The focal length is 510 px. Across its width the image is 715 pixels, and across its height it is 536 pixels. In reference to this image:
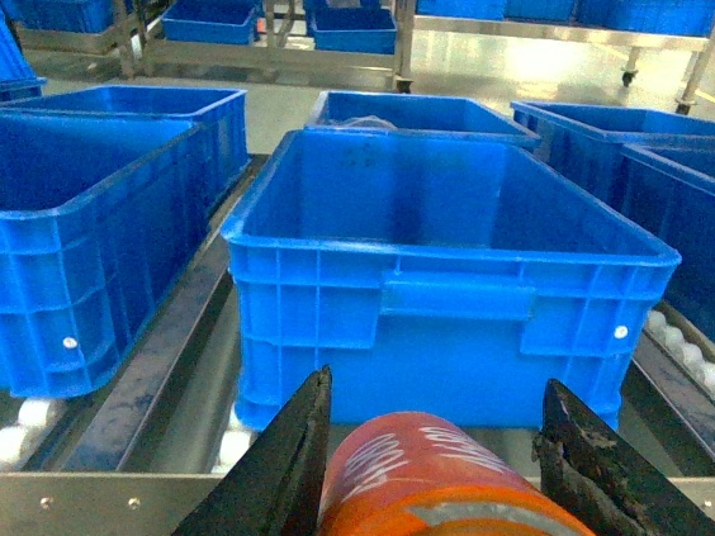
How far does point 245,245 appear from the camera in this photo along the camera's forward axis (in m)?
0.331

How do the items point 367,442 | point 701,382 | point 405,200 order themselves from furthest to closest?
1. point 405,200
2. point 701,382
3. point 367,442

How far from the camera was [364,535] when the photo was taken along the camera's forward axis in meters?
0.069

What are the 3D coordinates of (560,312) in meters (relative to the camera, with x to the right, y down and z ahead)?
(0.149, 0.033, 0.368)

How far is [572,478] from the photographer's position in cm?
8.0

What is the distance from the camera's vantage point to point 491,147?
715mm

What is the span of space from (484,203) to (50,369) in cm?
57.5

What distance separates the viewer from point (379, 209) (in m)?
0.750

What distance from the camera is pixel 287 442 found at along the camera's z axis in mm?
77

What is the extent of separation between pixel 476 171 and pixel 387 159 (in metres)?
0.130

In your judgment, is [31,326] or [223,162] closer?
[31,326]

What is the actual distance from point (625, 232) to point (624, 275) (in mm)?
72

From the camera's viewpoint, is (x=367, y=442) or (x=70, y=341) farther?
(x=70, y=341)

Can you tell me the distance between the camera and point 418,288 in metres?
0.340

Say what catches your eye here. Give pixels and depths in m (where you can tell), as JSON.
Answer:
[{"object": "crate", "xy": [448, 226], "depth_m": 0.761}, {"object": "orange cap", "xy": [448, 493]}]

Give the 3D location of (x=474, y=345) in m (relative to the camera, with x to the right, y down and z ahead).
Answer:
(0.088, 0.058, 0.378)

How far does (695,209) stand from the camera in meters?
0.587

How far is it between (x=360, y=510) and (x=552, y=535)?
0.092ft
